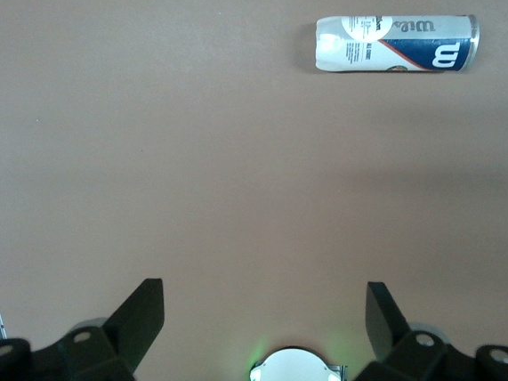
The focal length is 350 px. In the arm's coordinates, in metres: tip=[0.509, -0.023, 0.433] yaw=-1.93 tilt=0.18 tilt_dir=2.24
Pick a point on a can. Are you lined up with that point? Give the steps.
Can: pixel (352, 43)
Where the gripper would land: (304, 146)
Gap right in the image: about 0.069 m
Gap up in the image: about 0.156 m
Image right, in the arm's axes = (cos(yaw), sin(yaw)) = (cos(-1.93), sin(-1.93)) = (-0.352, -0.936)
Image up, in the arm's axes = (-sin(yaw), cos(yaw)) = (0.936, -0.352)
Move = gap right * image right + gap up * image up = 0.069 * (-0.352, -0.936) + 0.156 * (0.936, -0.352) = (0.122, -0.119) m
Goal = tip + move = (0.509, -0.023) + (0.122, -0.119) = (0.631, -0.142) m
Distance to move = sqrt(0.122^2 + (-0.119)^2) = 0.170 m
Lined up (within 0.02 m)? 0.170 >= 0.02, so no
